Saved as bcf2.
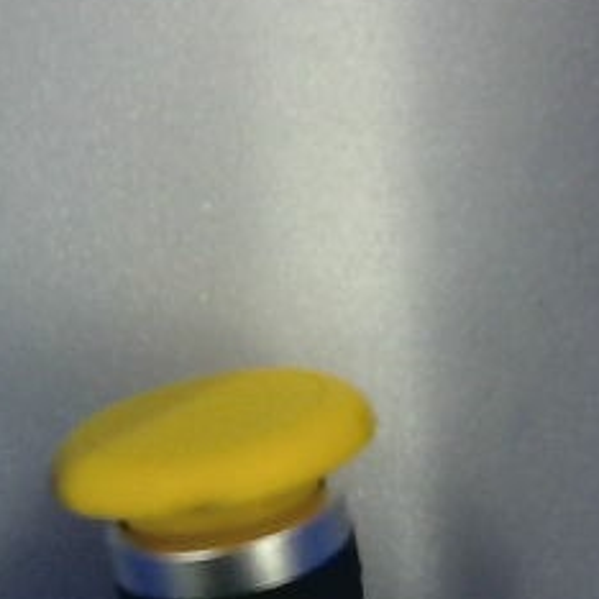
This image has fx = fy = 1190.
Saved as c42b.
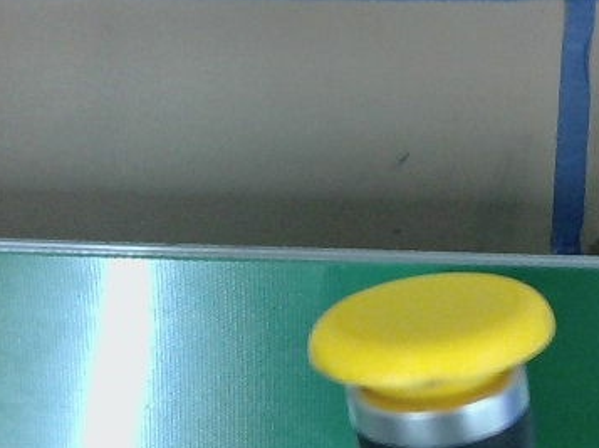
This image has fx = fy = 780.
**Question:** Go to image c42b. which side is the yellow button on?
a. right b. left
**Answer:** a. right

